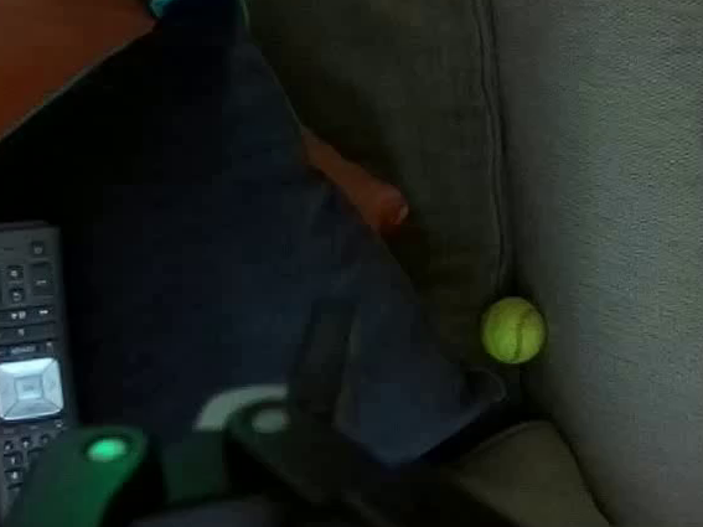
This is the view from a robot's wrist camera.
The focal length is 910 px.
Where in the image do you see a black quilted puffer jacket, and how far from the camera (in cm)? black quilted puffer jacket not found
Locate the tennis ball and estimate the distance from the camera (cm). [513, 330], 84.5 centimeters
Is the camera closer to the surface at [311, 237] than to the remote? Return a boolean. false
